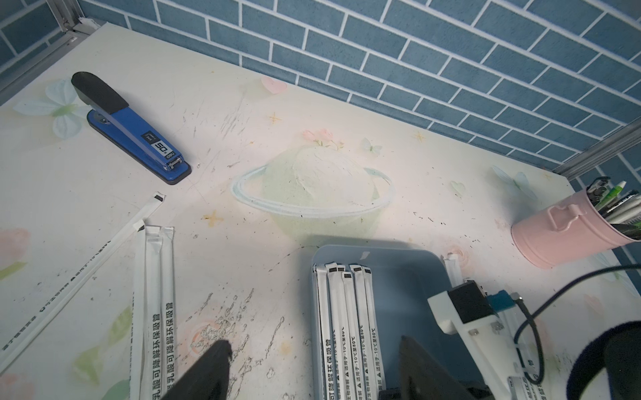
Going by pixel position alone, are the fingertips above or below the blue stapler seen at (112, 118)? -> below
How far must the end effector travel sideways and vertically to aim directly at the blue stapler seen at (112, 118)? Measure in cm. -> left by 24; up by 6
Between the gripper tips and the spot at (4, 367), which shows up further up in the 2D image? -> the gripper tips
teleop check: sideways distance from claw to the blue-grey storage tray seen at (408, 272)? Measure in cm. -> right by 14
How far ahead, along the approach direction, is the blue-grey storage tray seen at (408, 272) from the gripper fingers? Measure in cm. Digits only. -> 19
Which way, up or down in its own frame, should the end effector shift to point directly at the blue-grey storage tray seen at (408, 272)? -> down
